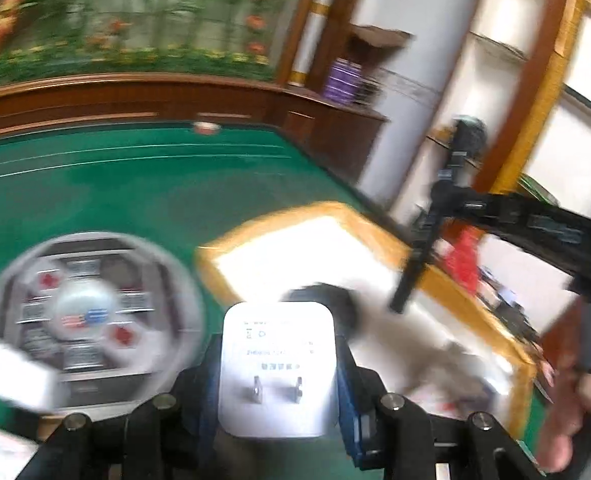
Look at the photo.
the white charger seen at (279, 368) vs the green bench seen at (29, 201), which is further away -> the green bench
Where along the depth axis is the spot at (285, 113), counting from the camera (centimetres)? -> about 143.3 cm
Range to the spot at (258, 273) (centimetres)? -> about 28.3 cm
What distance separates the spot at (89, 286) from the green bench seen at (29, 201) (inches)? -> about 7.1 in
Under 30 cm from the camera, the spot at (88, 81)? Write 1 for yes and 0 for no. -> 0
